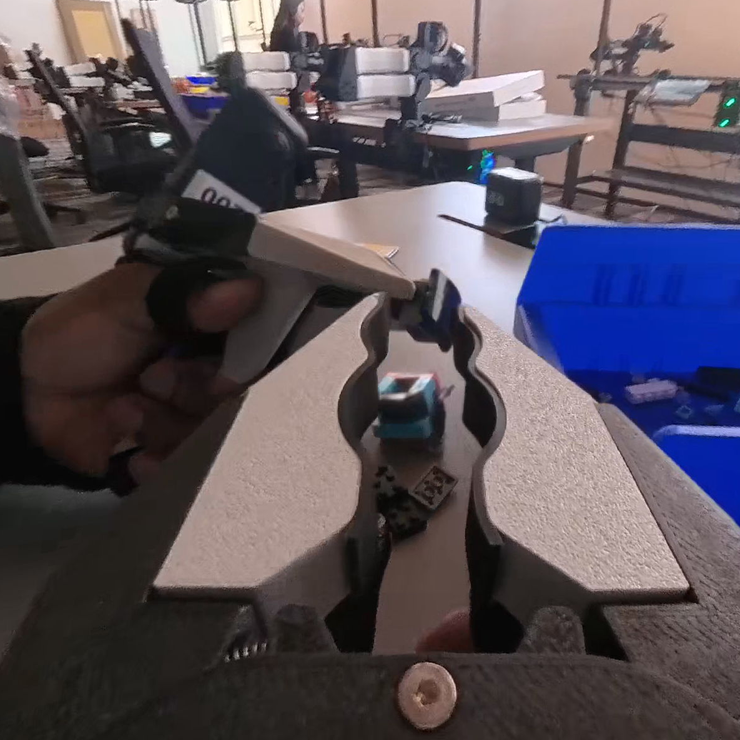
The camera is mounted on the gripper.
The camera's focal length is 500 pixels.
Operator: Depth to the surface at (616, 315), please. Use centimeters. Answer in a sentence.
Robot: Seen from the camera, the surface at (616, 315) lies at a depth of 32.5 centimeters.
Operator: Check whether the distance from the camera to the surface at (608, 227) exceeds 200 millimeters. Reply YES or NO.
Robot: YES
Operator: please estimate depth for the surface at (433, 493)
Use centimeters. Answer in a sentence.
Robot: The camera is separated from the surface at (433, 493) by 25.6 centimeters.
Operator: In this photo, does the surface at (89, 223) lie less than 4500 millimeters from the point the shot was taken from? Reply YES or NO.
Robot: YES
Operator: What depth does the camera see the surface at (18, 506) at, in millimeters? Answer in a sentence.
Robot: The camera is separated from the surface at (18, 506) by 279 millimeters.
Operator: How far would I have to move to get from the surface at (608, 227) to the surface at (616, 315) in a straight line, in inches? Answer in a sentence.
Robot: As the crow flies, the surface at (608, 227) to the surface at (616, 315) is 2.4 inches.
